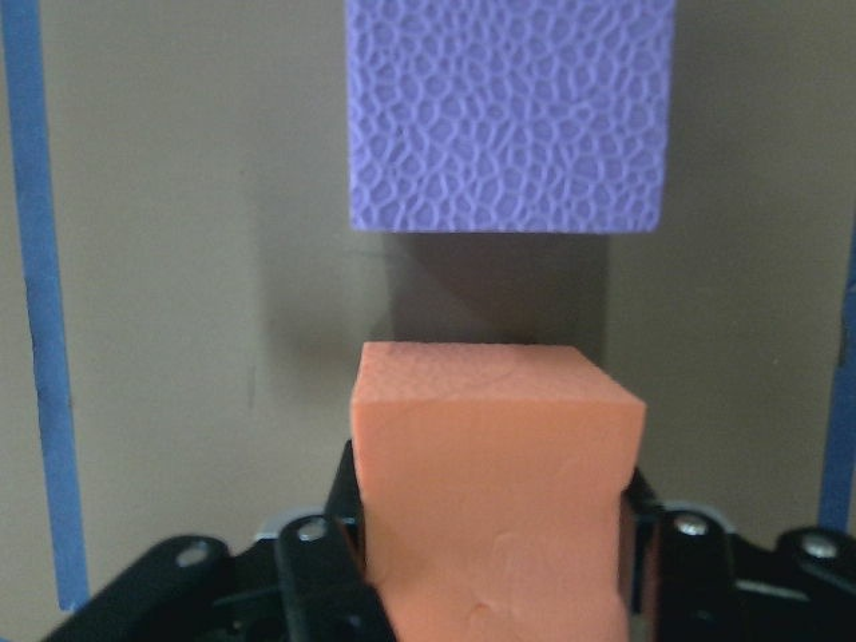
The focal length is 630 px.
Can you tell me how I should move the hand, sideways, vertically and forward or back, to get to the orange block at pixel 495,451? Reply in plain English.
Approximately 0.1 cm to the right, 1.8 cm up and 3.0 cm back.
